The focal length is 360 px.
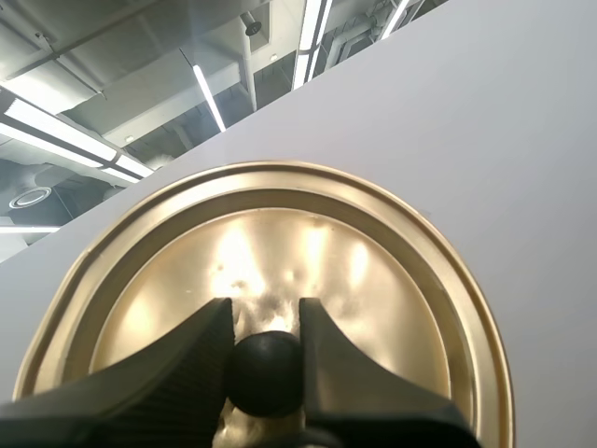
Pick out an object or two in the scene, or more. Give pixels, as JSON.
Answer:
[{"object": "gold lid", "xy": [308, 243]}]

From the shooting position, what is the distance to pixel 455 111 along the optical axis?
30.4 cm

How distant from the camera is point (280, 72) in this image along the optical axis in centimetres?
233.9

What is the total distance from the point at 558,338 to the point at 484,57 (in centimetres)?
24.4

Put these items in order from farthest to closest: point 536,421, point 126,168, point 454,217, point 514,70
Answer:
point 126,168, point 514,70, point 454,217, point 536,421

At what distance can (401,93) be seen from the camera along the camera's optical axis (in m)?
0.312

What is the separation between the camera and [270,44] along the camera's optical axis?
6.355 ft

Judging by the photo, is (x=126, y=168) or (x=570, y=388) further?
(x=126, y=168)

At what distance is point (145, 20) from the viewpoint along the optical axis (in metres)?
1.390

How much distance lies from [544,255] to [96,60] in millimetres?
1694

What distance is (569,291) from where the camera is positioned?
9.42 inches

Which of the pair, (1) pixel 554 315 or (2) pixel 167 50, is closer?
(1) pixel 554 315

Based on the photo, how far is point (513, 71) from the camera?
0.319 m

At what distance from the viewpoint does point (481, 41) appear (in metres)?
0.333

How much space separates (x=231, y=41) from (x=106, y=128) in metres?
0.768

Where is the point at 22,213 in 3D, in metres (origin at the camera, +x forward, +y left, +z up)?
(1.551, 1.220, 0.042)

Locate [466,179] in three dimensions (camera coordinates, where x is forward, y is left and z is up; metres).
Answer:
(0.277, -0.124, 0.033)

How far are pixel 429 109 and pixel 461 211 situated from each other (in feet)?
0.314
